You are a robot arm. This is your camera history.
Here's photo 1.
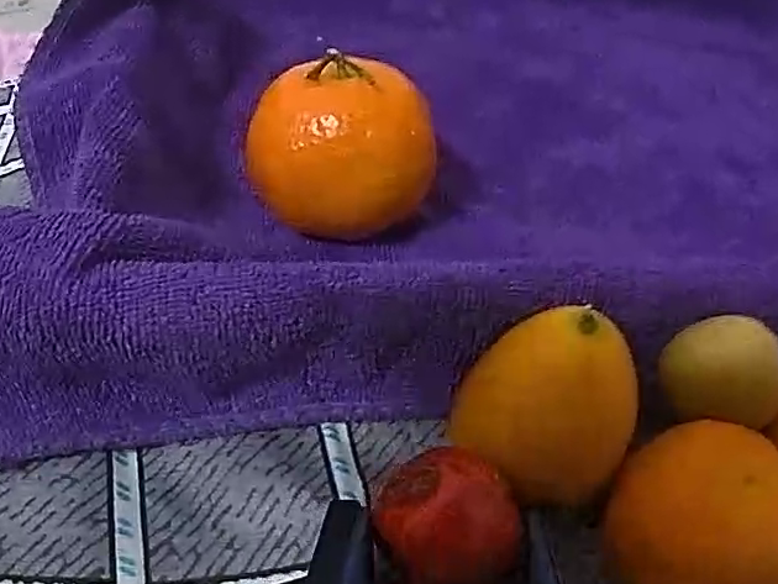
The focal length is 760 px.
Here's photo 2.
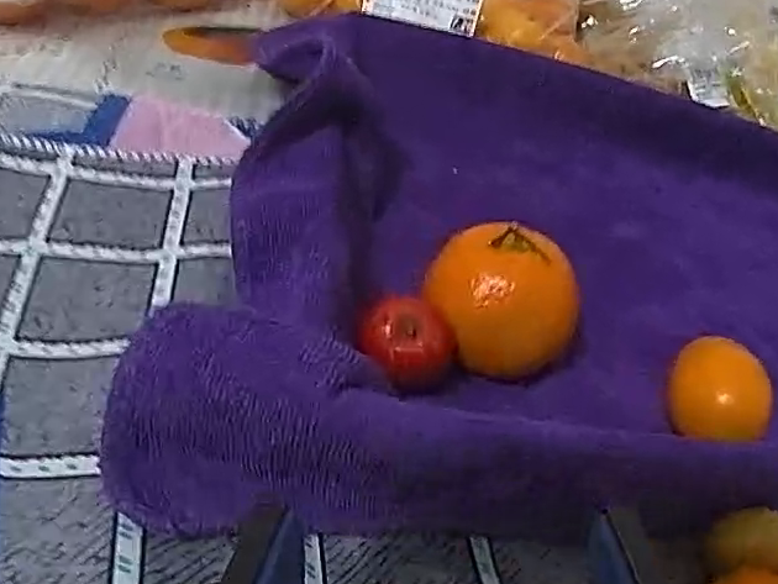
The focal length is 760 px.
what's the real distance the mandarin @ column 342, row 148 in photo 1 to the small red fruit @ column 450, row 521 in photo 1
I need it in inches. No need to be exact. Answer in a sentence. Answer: The mandarin @ column 342, row 148 in photo 1 and the small red fruit @ column 450, row 521 in photo 1 sit about 3 inches from each other.
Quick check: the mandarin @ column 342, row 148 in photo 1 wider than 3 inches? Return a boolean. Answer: false
